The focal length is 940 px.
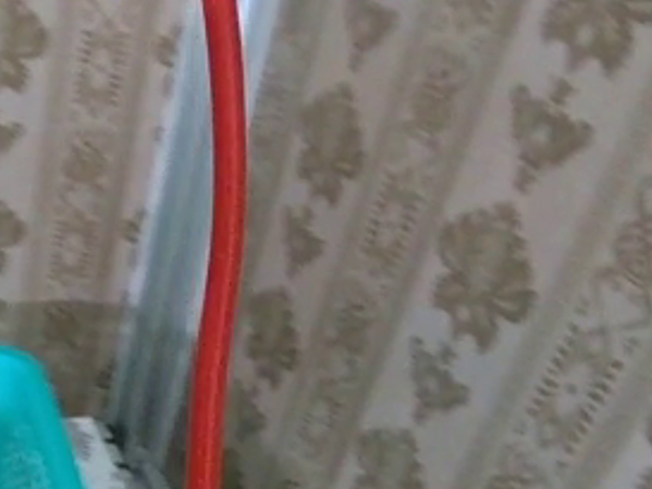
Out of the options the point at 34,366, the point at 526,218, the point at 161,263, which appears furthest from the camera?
the point at 161,263

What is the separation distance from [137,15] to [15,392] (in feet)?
0.830

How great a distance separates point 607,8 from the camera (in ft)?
1.298

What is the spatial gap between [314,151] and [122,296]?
221 mm

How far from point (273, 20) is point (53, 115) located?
0.152m

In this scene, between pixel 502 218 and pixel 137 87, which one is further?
pixel 137 87

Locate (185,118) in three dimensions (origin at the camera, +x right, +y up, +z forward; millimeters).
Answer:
(-96, 85, 634)

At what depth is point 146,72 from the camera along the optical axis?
618 mm

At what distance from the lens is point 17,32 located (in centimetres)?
55.9

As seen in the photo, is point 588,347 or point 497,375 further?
point 497,375

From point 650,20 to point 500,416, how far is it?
0.586ft

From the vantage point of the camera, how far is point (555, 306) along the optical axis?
16.40 inches

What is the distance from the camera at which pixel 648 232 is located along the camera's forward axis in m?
0.380

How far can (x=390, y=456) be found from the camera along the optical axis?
1.665ft

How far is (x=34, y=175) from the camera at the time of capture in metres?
0.612

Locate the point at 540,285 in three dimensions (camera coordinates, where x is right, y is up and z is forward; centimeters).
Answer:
(9.1, -1.9, 42.3)

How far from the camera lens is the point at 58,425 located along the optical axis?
54.8 cm
